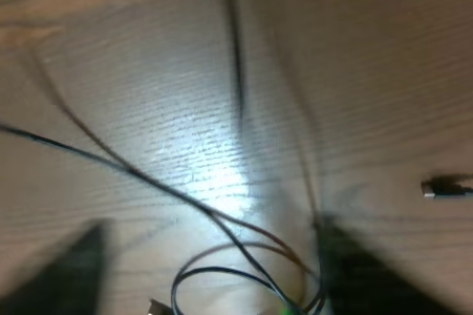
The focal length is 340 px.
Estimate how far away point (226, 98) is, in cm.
25.3
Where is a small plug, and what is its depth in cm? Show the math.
Position in the image: (441, 187)
Endpoints: (422, 186), (465, 186)
Apparent span = 465 - 422 = 43 px
Actual span ~ 3.3 cm
Depth = focal length * actual span / apparent span = 340 * 3.3 / 43 = 26.1 cm
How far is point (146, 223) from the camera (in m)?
0.310
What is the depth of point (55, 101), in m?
0.265
